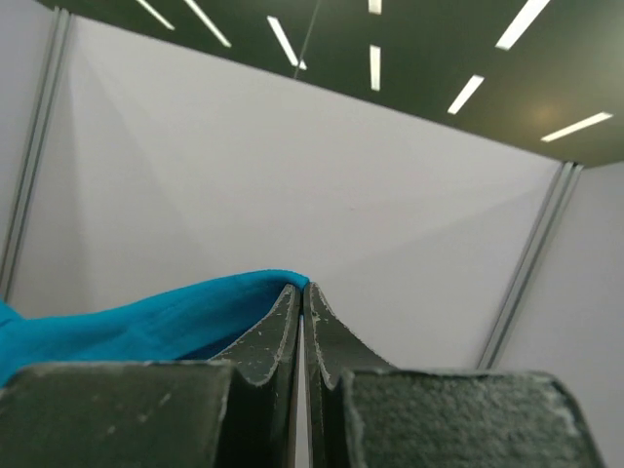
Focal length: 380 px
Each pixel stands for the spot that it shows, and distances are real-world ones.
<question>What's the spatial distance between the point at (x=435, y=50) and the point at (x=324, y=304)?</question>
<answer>Approx. 2.029 meters</answer>
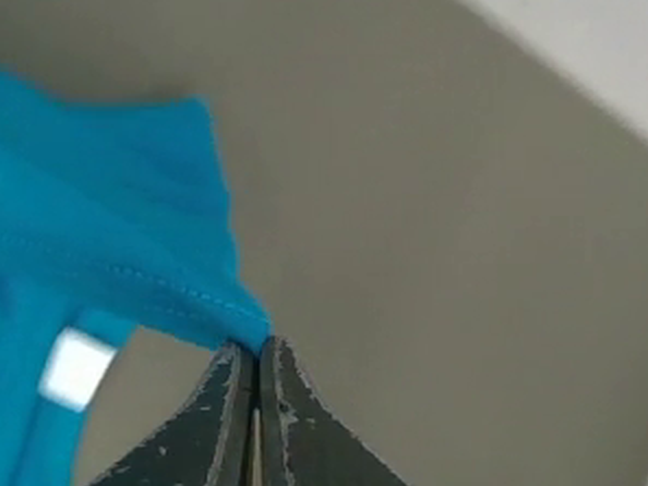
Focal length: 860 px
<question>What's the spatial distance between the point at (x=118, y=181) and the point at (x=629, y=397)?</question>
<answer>Approx. 0.308 meters</answer>
